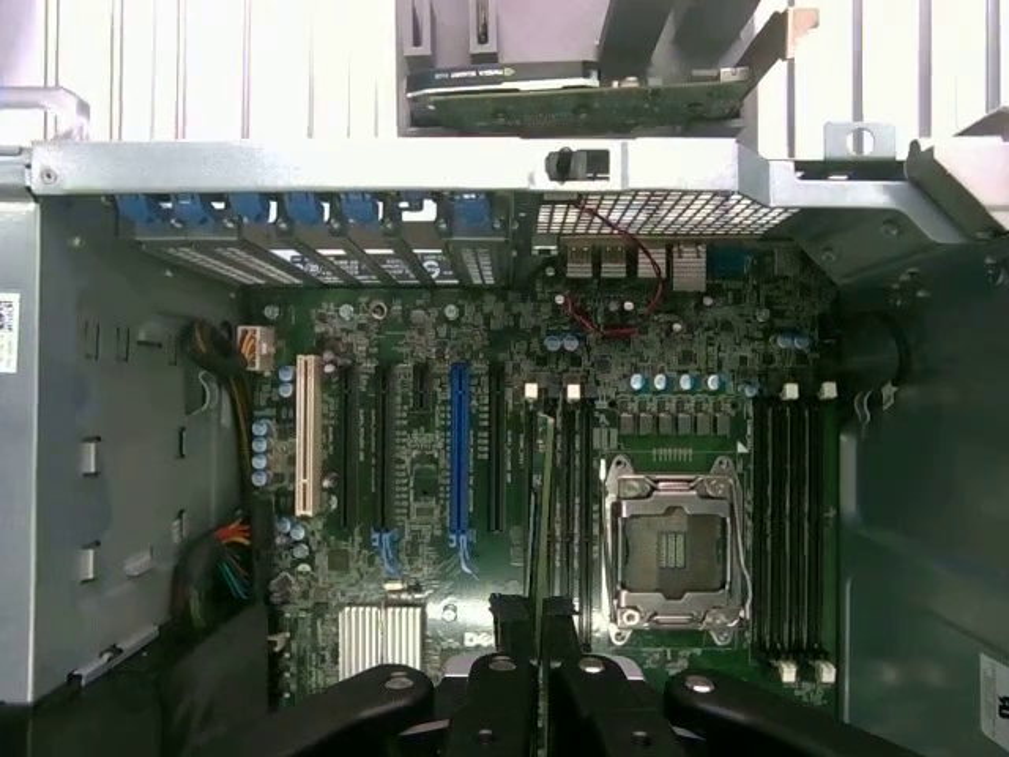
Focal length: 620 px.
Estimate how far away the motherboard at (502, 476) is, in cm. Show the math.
Real span ≈ 31.8 cm
Edge pixels: (253, 476), (836, 476)
Span in the image = 836 - 253 = 583 px
Distance = focal length * real span / span in the image = 620 * 31.8 / 583 = 33.8 cm
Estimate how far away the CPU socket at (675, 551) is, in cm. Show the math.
Real span ≈ 8.5 cm
Edge pixels: (675, 629), (677, 473)
Span in the image = sqrt((677 - 675)^2 + (629 - 473)^2) = 156 px
Distance = focal length * real span / span in the image = 620 * 8.5 / 156 = 33.8 cm
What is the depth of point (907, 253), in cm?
23.3
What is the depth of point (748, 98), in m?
0.358
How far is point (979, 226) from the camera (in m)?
0.199
